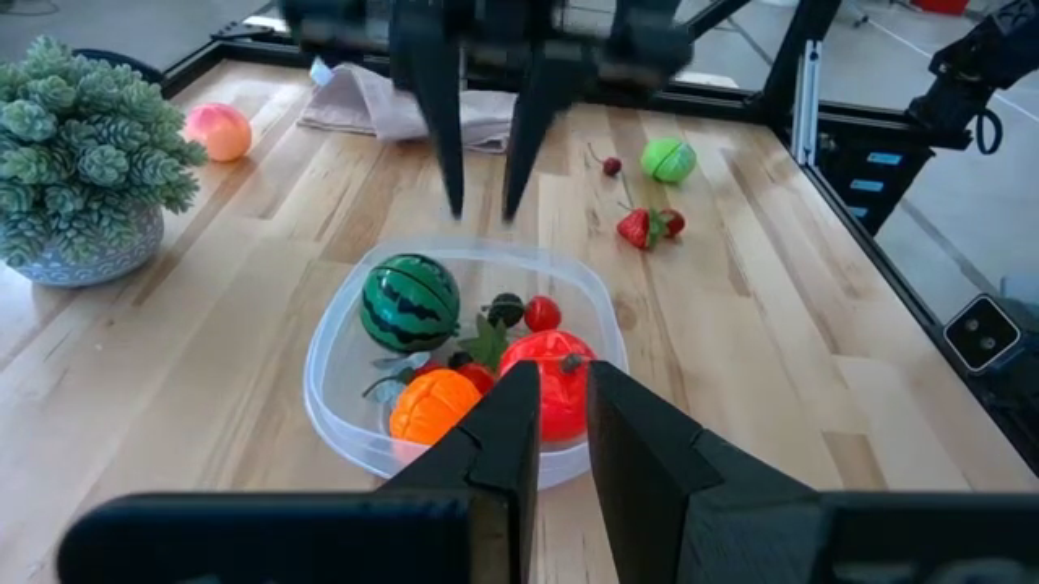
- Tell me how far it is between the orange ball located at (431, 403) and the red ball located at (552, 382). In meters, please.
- about 0.063 meters
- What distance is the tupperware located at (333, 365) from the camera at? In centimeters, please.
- about 32.2 centimeters
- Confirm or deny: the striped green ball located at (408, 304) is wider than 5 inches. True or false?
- false
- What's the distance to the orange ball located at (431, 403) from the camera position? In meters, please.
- about 0.266 meters
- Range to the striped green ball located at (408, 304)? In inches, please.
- about 12.3 inches
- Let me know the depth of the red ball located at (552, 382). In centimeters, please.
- about 27.1 centimeters
